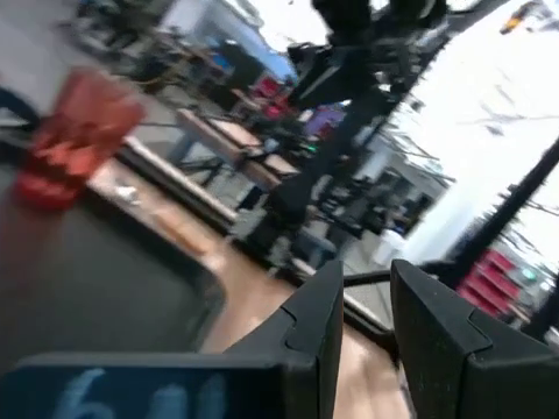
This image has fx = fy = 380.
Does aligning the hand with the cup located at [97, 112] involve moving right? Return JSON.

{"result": false}

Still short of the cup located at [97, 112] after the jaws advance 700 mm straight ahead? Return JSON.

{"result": false}

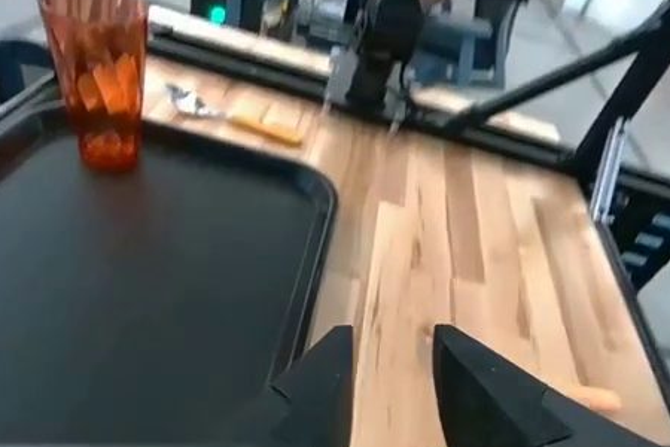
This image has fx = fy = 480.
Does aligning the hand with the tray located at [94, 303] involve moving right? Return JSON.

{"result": false}

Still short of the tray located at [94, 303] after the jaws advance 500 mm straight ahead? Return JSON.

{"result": false}

